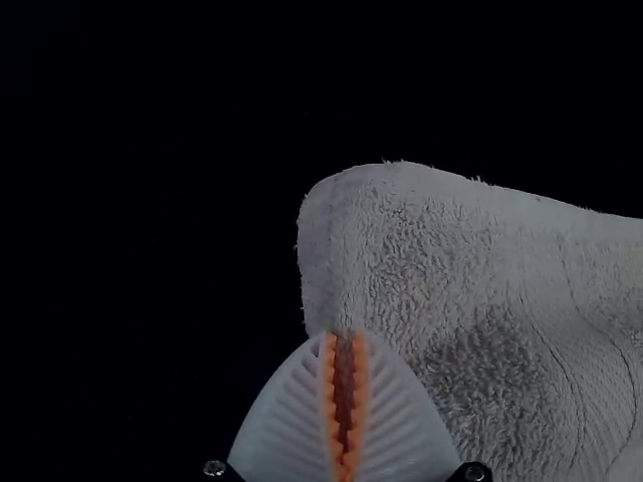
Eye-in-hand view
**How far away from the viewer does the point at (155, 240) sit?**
19.7 centimetres

